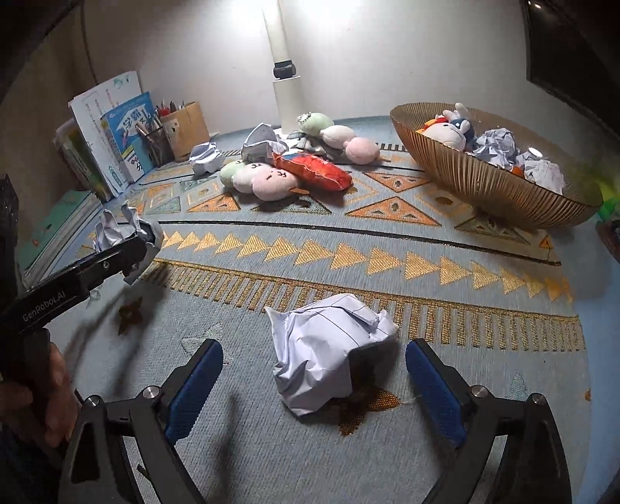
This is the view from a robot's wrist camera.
Q: How far into the scene is point (x=450, y=404), counting from the camera?
A: It's about 2.4in away.
Q: Tell me whether point (x=147, y=290) is closer to the camera than point (x=435, y=284).
A: Nope.
Q: Less than 9in between the lens and point (x=148, y=369)?
A: Yep.
Q: Compute the depth of point (x=279, y=406) in camera coordinates.
A: The camera is 4.5in from point (x=279, y=406).
Q: What distance separates point (x=295, y=446) from the camera?
A: Estimated at 3.9in.
Q: From this vantage point, how far off is point (x=453, y=201)?
A: 8.0in, roughly.
Q: Any idea how far point (x=453, y=201) is from point (x=450, y=404)?
A: I get 8.2in.
